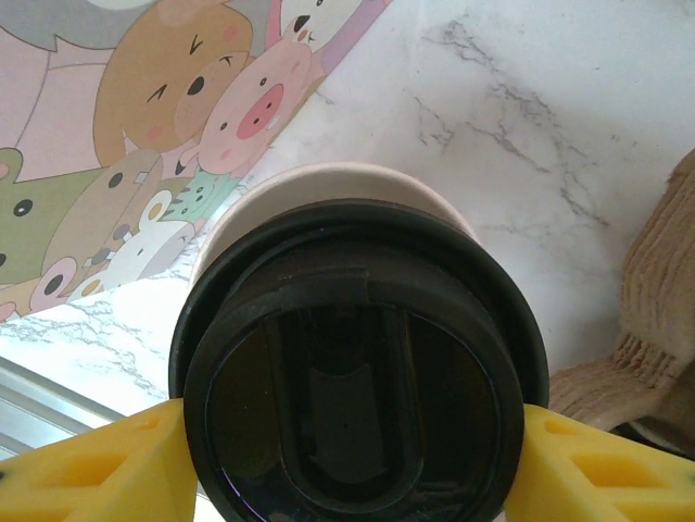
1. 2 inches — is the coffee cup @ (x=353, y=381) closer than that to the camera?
no
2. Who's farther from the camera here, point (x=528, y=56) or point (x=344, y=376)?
point (x=528, y=56)
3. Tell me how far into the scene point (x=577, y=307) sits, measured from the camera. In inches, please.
8.5 inches
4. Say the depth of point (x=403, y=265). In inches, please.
3.3 inches
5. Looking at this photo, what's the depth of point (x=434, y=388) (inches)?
3.3 inches
